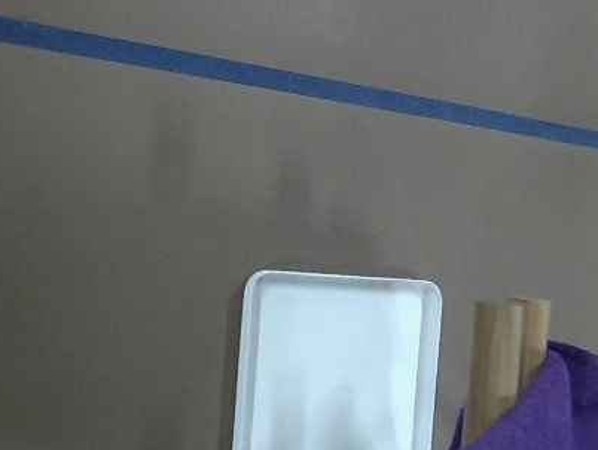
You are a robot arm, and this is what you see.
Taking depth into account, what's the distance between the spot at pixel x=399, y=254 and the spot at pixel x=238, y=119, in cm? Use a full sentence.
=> Going straight from the spot at pixel x=399, y=254 to the spot at pixel x=238, y=119 covers 10.9 centimeters.
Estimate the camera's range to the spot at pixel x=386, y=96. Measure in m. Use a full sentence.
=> The spot at pixel x=386, y=96 has a depth from the camera of 0.356 meters.
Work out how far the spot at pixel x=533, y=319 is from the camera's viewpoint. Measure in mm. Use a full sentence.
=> The spot at pixel x=533, y=319 is at a depth of 224 millimeters.
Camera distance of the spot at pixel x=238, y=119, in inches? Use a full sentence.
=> Along the camera's viewing axis, the spot at pixel x=238, y=119 is 12.7 inches out.
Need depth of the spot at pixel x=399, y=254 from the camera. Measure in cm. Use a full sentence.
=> From where the picture was taken, the spot at pixel x=399, y=254 is about 36.0 centimeters away.
